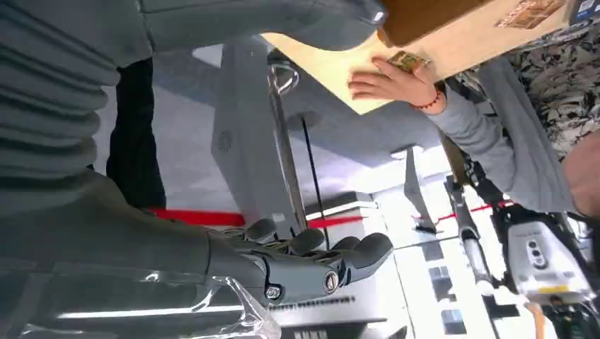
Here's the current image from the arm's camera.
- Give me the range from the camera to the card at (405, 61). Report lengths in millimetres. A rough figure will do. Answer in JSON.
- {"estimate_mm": 519}
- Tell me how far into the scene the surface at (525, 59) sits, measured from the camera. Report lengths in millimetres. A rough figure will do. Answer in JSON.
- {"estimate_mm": 819}
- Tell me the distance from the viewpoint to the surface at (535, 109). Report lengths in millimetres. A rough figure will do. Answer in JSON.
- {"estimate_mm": 780}
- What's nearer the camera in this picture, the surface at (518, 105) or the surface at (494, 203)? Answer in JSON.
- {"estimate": "surface at (518, 105)"}
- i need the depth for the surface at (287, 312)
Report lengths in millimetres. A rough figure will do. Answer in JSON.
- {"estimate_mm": 6449}
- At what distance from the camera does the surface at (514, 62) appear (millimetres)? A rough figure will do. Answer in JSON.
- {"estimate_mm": 831}
